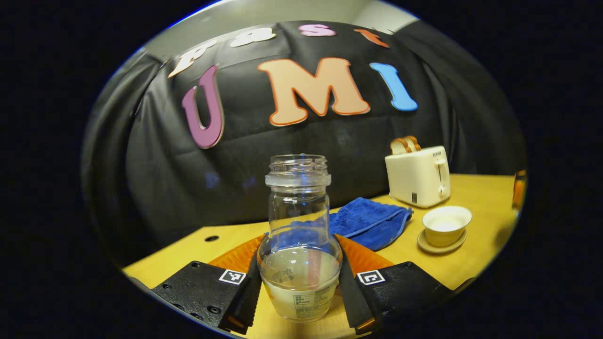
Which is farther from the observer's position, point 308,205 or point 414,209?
point 414,209

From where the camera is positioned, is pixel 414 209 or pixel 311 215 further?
pixel 414 209

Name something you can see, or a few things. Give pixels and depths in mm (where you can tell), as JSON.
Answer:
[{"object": "teacup", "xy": [446, 225]}, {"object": "worktop", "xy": [471, 263]}, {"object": "water bottle", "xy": [299, 235]}, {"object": "blue cloth", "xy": [370, 221], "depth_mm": 281}, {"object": "toaster", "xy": [418, 175], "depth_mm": 294}]

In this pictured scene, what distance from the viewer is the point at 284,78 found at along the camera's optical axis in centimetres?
44.3

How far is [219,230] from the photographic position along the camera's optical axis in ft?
1.669

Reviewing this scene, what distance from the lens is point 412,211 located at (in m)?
0.254

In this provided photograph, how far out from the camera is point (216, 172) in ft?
1.715

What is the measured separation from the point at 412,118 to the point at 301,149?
1.621 feet

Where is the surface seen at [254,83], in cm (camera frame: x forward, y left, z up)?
(45.2, 17.0, 37.6)

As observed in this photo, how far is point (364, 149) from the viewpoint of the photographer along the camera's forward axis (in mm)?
486

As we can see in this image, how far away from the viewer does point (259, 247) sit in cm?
10.1

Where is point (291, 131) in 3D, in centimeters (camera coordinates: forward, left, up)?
(48.6, 2.8, 15.5)

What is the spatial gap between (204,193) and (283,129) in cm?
43.2

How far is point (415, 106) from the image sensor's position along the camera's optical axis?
457mm

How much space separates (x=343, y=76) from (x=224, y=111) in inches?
18.50

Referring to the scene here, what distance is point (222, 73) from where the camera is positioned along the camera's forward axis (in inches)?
17.34

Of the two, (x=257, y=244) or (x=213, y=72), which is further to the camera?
(x=213, y=72)

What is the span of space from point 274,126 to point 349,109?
0.877 feet
